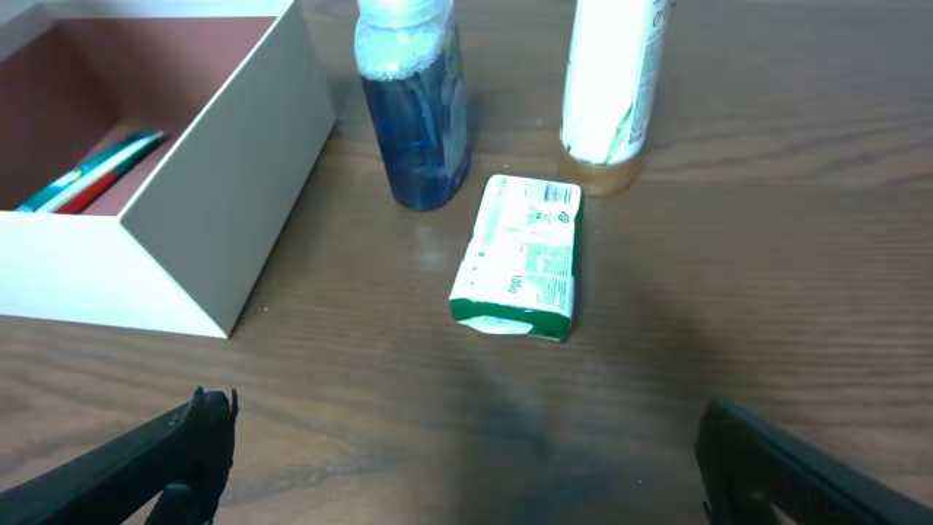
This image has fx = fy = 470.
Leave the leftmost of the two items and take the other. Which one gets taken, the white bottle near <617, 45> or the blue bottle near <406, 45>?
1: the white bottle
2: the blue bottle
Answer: 1
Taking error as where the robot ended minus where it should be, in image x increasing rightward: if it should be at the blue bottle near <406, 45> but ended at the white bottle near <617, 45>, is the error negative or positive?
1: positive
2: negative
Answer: 1
